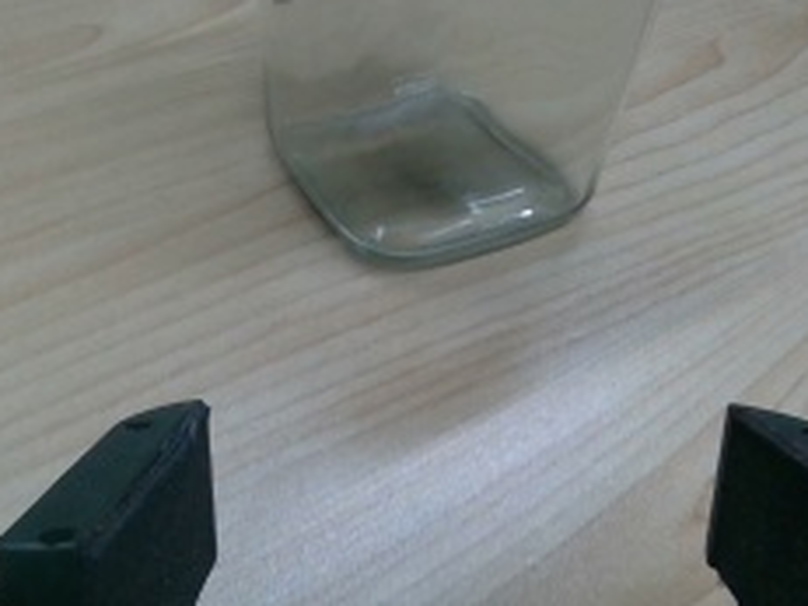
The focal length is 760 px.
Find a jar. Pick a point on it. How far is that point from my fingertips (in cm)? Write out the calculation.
Where the fingertips would meet: pixel (457, 460), depth ≈ 11.4 cm
Jar: pixel (445, 89), depth ≈ 22.9 cm
Ahead = object depth − fingertip depth = 22.9 − 11.4 = 11.5 cm
Right of the fingertips ≈ 0.7 cm
Down from the fingertips ≈ -10.5 cm
Straight-line distance = √(ahead² + right² + down²) = √(11.5² + 0.7² + (-10.5)²) = 15.6 cm
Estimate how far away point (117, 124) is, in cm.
20.5
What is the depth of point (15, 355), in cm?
15.5
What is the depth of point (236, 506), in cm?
13.8
